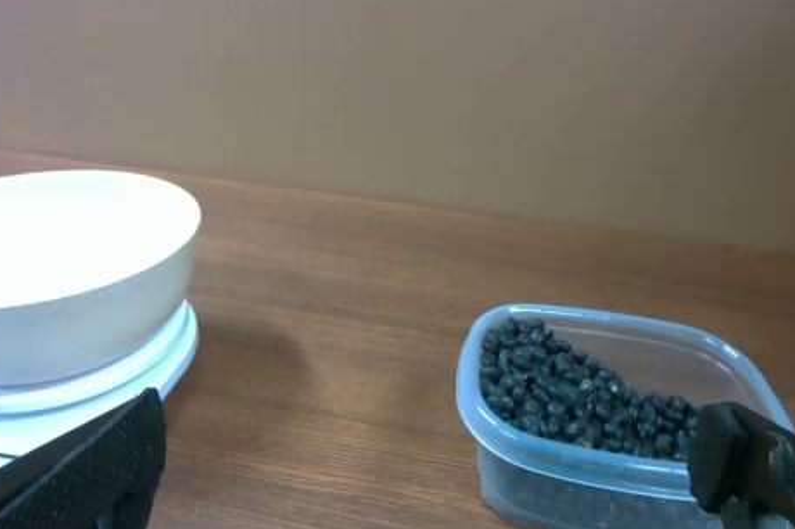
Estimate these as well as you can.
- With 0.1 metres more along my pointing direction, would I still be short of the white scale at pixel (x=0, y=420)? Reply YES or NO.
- YES.
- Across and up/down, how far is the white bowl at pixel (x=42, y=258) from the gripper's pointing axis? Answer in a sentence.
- You'd move 0.264 metres left and 0.103 metres down.
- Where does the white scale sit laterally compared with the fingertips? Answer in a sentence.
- That's 0.224 metres left.
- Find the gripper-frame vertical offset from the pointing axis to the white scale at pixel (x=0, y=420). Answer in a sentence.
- Shift 0.138 metres down.
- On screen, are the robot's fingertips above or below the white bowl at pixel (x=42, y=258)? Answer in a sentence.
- The robot's fingertips appear below the white bowl at pixel (x=42, y=258) in the picture.
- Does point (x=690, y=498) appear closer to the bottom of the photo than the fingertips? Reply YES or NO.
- YES.
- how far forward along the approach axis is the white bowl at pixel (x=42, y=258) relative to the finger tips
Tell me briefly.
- Approximately 0.251 metres.
